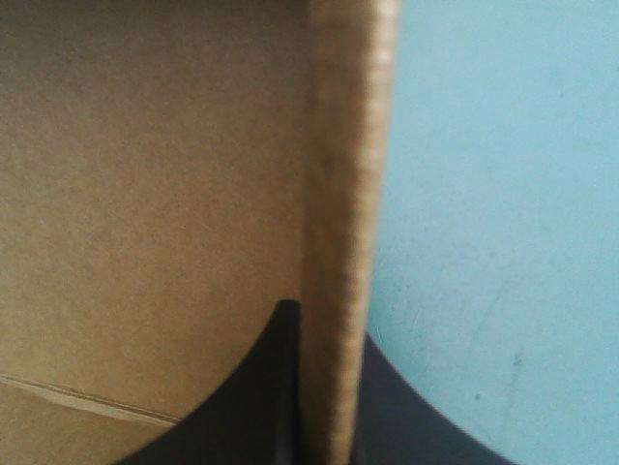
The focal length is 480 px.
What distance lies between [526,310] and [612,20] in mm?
265

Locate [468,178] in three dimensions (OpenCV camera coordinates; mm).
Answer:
(127, -25, 381)

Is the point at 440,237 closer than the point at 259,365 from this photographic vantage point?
No

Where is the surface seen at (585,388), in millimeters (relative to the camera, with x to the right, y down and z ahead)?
(187, 121, 325)

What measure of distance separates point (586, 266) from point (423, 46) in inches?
8.84

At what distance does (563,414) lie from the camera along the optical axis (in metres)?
0.322

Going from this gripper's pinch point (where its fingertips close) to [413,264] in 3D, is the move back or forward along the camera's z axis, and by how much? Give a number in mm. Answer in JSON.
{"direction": "forward", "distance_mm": 242}

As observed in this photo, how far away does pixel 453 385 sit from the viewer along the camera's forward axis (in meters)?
0.335

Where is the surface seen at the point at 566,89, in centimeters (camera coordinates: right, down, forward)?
(21.2, -9.9, 39.7)

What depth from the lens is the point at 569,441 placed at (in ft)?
1.040

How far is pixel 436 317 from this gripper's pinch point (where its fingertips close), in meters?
0.250

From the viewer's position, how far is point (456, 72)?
413 mm

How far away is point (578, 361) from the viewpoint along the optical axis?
33.1cm

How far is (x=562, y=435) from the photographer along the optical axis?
0.319 metres

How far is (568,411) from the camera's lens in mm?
322

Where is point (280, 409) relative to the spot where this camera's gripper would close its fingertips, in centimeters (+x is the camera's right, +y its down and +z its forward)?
(-0.6, -0.2, -4.9)

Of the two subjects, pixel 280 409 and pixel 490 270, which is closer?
pixel 280 409

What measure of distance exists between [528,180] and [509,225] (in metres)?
0.040

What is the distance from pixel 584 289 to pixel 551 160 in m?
0.101

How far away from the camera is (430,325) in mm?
349

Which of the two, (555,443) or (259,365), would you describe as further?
(555,443)

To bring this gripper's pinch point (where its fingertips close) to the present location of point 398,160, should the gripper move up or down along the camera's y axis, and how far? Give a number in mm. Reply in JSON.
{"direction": "up", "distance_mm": 73}

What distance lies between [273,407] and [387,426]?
0.69 inches

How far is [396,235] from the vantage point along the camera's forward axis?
1.223 feet
